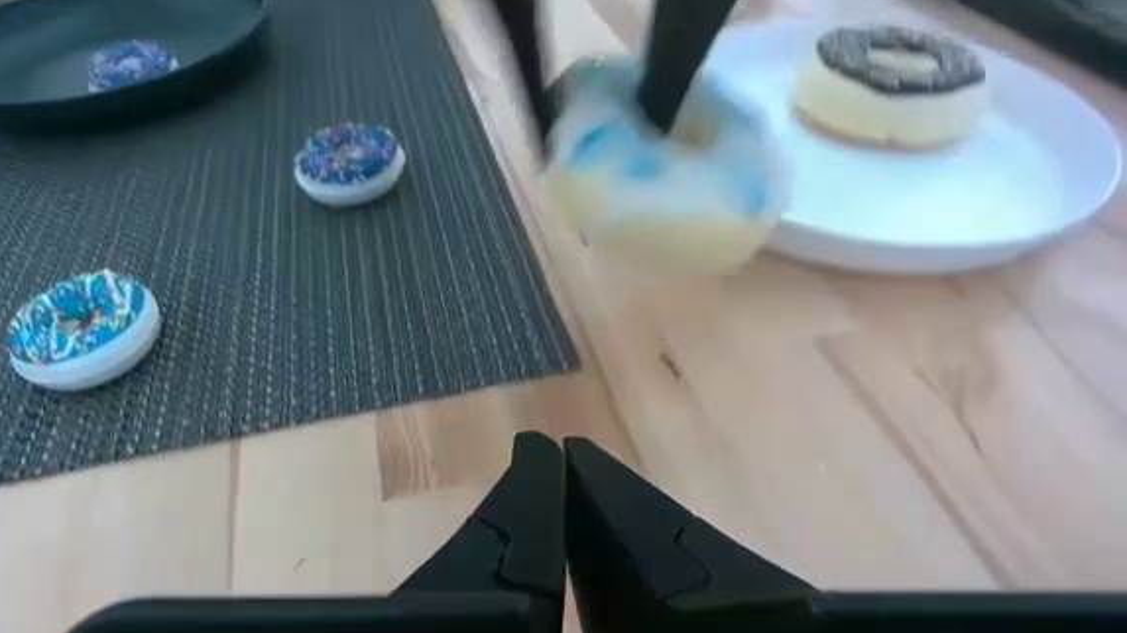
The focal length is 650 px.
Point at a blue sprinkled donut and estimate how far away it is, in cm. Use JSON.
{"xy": [132, 61], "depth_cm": 35.6}
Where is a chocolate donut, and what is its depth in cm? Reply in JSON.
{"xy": [844, 48], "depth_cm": 30.6}
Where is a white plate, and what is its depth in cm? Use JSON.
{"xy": [950, 209], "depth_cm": 26.0}
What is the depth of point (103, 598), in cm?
17.2
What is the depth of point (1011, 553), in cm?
16.9
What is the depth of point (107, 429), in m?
0.211
